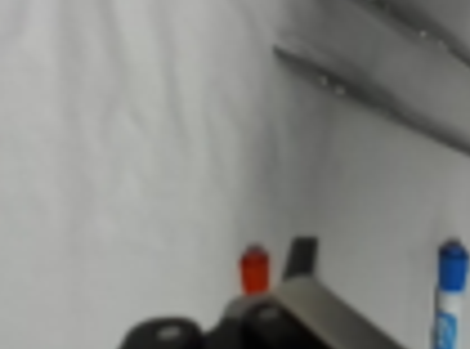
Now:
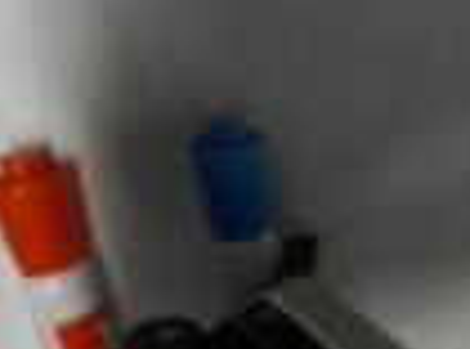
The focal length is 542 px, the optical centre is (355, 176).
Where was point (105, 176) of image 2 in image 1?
[280, 263]
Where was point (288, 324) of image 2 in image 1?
on the gripper
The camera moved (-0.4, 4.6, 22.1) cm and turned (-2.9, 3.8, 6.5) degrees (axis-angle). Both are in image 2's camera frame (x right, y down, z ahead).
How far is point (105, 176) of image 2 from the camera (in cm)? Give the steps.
Same point in image 1: (280, 263)
Lens distortion: small
With the camera's turn undone = (280, 263) rotated by (2.9, -3.8, -6.5) degrees = (253, 246)
Parallax in x = 253 - 105 = 148 px
Pixels from centre = 253 - 355 = -102 px
Depth = (focal length · move right - pixels from centre · move ahead) / parallax = (542 · (-0.4) - (-102) · 22.1) / 148 = (-216.8 - (-2254.2)) / 148 = 2037.4 / 148 = 13.8 cm
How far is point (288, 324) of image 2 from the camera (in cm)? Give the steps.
Same point in image 1: it moves with the camera, so can't triangulate
Estimated depth ≈ 10.2 cm
